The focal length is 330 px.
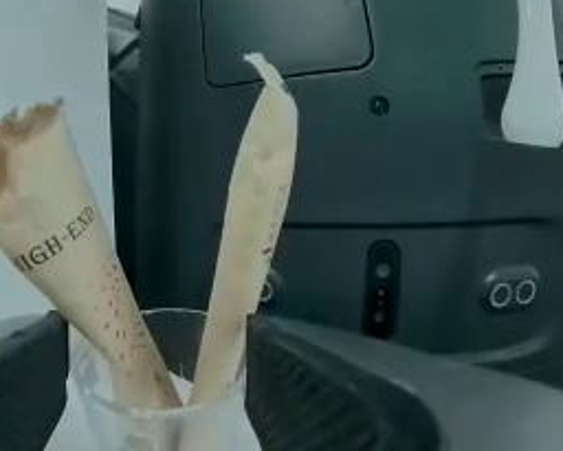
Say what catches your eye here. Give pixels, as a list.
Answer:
- glass cup (152, 436)

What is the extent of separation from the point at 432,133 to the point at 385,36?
9.0cm

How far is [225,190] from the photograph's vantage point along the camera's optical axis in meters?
0.313

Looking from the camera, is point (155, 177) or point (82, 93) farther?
point (155, 177)

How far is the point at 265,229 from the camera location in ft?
0.361

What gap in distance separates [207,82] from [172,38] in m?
0.070

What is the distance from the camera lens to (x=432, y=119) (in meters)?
0.282

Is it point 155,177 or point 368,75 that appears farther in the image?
point 155,177

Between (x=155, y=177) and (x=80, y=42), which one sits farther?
(x=155, y=177)

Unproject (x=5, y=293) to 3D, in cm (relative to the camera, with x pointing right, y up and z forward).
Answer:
(-20.6, -6.6, 20.1)

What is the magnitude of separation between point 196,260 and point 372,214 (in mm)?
168

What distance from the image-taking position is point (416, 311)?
0.312 m

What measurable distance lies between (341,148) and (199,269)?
17.6cm

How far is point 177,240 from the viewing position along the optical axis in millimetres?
332

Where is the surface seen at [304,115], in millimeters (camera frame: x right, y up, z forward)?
(23, 94, 291)

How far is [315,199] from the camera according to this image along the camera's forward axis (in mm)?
303

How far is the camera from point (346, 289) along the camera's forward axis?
31.5 cm

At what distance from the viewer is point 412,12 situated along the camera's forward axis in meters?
0.267
